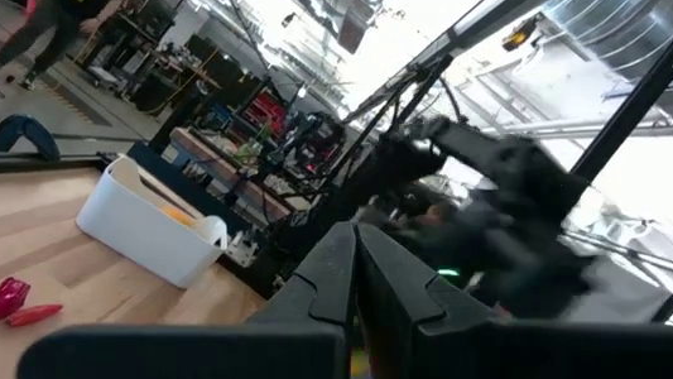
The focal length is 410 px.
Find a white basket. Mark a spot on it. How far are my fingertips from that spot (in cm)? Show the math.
Where the fingertips would meet: pixel (358, 244), depth ≈ 11.0 cm
White basket: pixel (123, 219), depth ≈ 53.2 cm
Ahead = object depth - fingertip depth = 53.2 - 11.0 = 42.2 cm
Right of the fingertips ≈ -26.8 cm
Down from the fingertips ≈ 4.1 cm
Distance = √(ahead² + right² + down²) = √(42.2² + (-26.8)² + 4.1²) = 50.2 cm
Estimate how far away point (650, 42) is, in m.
2.257
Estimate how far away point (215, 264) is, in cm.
73.7
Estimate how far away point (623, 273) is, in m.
2.604
